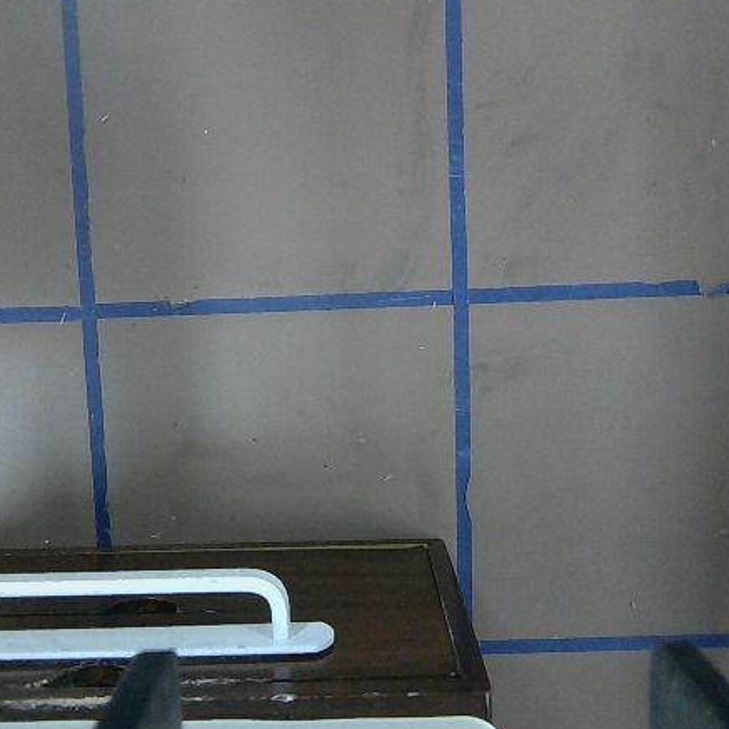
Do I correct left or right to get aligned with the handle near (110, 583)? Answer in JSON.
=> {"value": "left"}
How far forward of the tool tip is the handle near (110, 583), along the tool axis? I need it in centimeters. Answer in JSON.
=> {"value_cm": 20.4}
